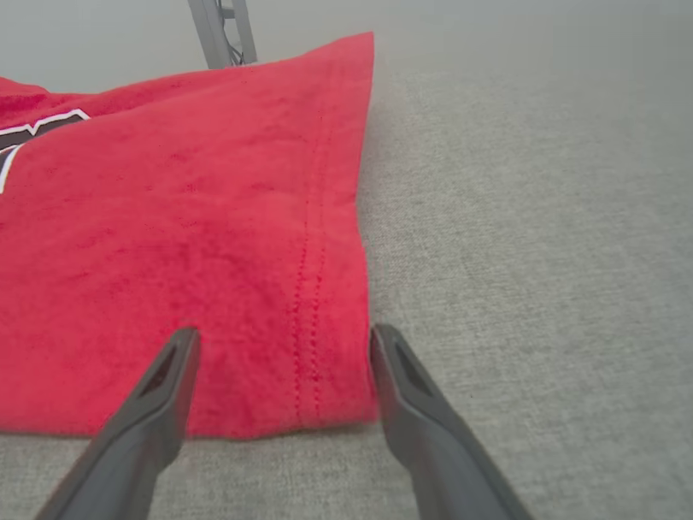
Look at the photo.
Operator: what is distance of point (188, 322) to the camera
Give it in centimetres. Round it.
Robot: about 11 cm
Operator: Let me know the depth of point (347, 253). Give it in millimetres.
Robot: about 123 mm
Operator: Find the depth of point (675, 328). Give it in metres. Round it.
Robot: about 0.12 m
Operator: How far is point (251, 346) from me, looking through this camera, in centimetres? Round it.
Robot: about 11 cm
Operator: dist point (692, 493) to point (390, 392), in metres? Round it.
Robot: about 0.06 m
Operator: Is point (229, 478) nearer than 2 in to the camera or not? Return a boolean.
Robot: false
